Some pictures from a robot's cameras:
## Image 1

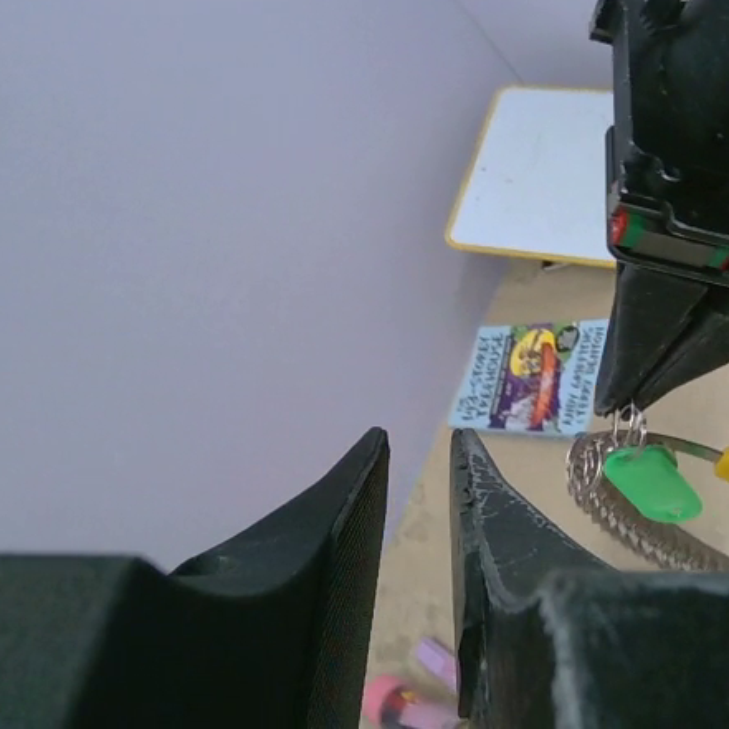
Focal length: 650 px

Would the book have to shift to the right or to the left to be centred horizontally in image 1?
left
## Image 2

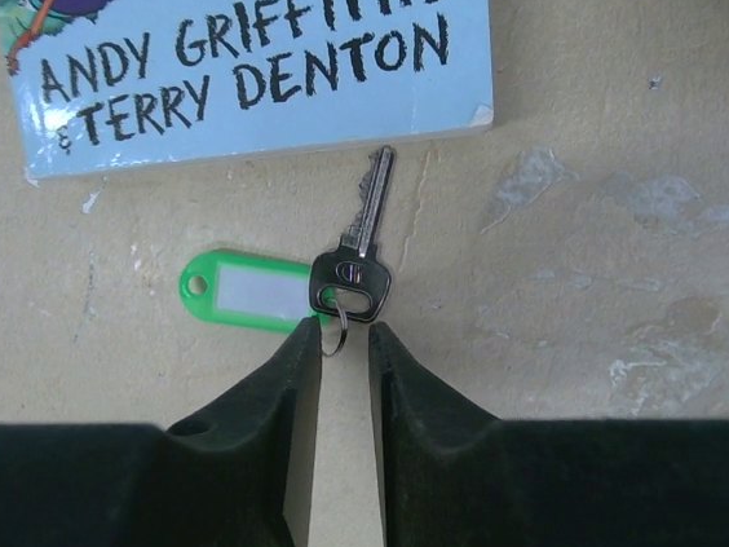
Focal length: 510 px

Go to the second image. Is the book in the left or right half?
left
